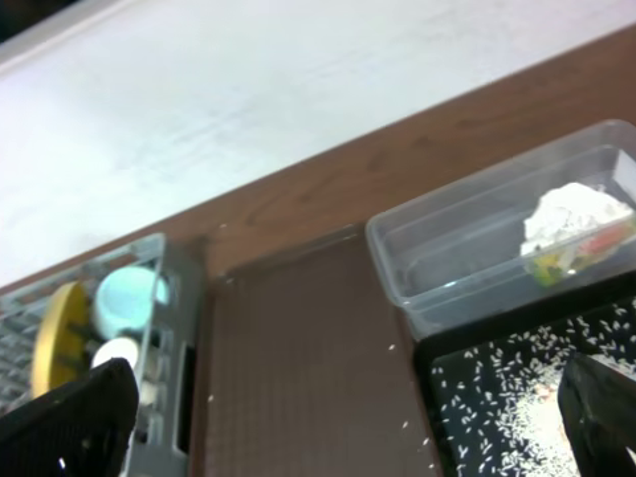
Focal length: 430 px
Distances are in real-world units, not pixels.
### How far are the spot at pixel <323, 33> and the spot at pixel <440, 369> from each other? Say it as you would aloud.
fifty-two centimetres

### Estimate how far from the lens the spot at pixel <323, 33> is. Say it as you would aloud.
sixty-six centimetres

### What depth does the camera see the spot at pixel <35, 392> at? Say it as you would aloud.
fifty-four centimetres

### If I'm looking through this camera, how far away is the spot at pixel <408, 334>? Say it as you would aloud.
fifty-two centimetres

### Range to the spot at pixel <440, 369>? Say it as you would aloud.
forty-eight centimetres

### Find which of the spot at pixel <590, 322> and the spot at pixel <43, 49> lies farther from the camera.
the spot at pixel <43, 49>

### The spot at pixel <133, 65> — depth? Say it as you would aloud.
sixty-seven centimetres

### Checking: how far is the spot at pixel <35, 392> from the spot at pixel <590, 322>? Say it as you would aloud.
sixty-five centimetres

